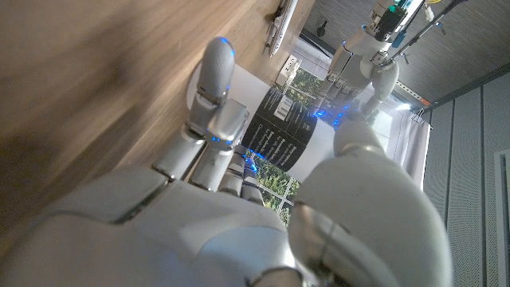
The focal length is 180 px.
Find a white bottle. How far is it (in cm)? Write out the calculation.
Pixel: (288, 135)
Edge pixels: (257, 152), (291, 100)
Size in the image = sqrt((291 - 257)**2 + (152 - 100)**2) = 62 px
Real size ~ 5.4 cm
Depth = focal length * real size / size in the image = 180 * 5.4 / 62 = 15.7 cm
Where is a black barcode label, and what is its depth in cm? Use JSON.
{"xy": [285, 103], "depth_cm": 16.1}
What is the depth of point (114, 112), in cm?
10.0
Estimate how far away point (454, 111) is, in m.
1.65
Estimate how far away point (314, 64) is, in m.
0.99
